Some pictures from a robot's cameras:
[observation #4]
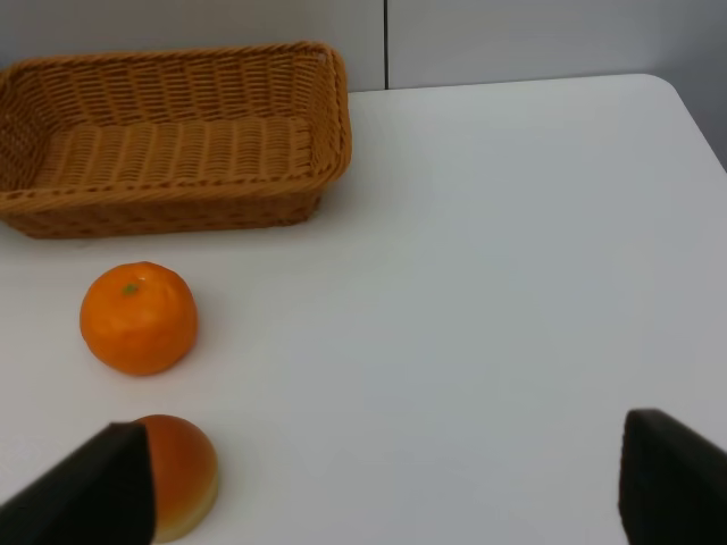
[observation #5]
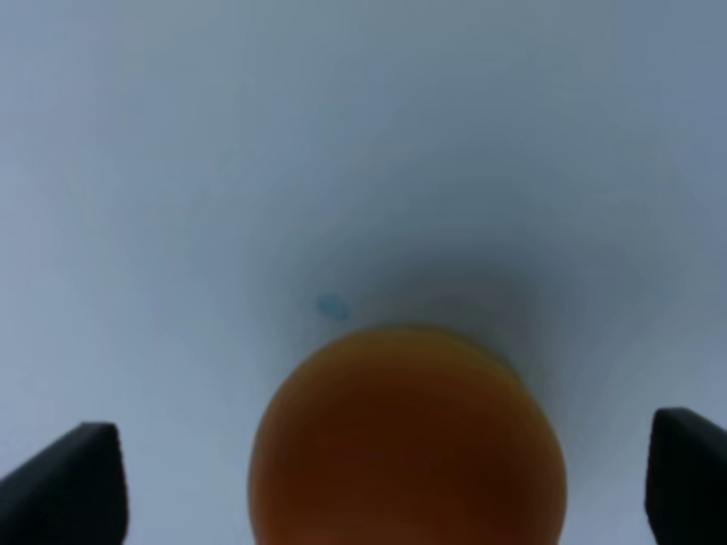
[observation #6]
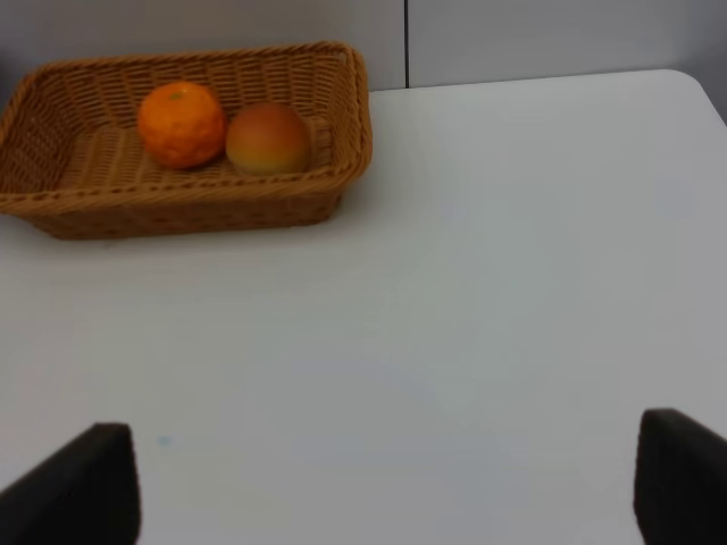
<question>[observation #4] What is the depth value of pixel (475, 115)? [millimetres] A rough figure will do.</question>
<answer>649 millimetres</answer>
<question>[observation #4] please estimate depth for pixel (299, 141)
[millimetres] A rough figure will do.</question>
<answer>610 millimetres</answer>
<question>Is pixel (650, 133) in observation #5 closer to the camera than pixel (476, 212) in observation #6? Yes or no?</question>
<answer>Yes</answer>
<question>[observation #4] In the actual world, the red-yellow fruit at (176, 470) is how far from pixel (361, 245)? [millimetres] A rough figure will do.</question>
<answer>242 millimetres</answer>
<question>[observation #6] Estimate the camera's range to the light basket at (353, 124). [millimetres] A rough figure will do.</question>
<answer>544 millimetres</answer>
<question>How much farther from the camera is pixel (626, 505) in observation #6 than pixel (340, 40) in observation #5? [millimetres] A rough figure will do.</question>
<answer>224 millimetres</answer>
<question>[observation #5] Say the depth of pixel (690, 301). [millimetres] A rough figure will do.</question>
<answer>161 millimetres</answer>
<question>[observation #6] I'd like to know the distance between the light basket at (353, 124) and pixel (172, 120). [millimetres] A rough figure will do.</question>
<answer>145 millimetres</answer>
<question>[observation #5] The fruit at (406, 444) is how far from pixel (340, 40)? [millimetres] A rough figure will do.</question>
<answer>91 millimetres</answer>
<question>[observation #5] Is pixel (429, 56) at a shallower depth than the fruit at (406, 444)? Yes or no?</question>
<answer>No</answer>
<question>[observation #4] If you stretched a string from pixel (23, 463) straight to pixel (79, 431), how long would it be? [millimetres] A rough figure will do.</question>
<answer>35 millimetres</answer>
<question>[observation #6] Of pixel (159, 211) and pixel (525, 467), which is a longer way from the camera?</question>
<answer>Pixel (159, 211)</answer>
